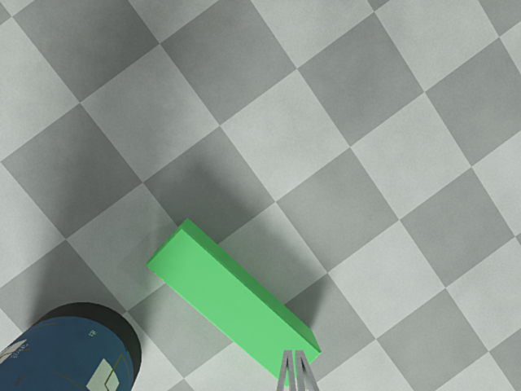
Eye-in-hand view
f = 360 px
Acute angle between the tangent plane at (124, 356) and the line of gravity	0 degrees
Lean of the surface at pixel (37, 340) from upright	0 degrees
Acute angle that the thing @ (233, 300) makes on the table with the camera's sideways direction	44 degrees
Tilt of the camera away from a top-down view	8 degrees
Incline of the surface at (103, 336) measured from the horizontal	90 degrees
